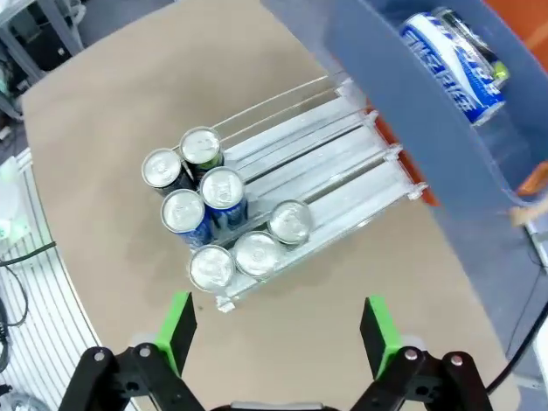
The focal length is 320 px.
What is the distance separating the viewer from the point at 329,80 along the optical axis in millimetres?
566

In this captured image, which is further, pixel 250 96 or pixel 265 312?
pixel 250 96

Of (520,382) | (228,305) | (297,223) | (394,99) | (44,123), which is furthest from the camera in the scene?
(520,382)

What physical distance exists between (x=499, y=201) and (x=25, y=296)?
872 mm

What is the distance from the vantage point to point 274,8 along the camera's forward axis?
1730mm

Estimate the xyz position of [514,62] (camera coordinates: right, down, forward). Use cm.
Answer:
(27.9, -16.9, 26.1)

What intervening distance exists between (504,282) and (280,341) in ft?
5.288

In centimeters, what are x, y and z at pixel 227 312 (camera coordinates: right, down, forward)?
(-7.1, 16.3, 45.6)

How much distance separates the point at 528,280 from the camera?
1392 millimetres

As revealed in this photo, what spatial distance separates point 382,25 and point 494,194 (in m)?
0.167

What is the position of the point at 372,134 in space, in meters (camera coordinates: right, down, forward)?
(0.177, -0.128, 0.535)

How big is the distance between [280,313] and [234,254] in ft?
0.565

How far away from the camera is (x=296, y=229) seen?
0.350 meters

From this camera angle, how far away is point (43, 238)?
592 millimetres

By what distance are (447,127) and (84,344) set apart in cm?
73.2

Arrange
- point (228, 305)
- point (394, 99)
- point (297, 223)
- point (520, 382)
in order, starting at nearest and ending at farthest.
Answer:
point (394, 99)
point (297, 223)
point (228, 305)
point (520, 382)

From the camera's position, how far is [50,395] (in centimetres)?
50.0

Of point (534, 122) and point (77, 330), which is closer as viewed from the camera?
point (534, 122)

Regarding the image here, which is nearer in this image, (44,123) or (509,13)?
(509,13)

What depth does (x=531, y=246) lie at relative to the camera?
144.4cm

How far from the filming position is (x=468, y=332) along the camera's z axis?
0.458 m

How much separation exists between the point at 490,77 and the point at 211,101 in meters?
0.451

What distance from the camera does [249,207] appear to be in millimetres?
492
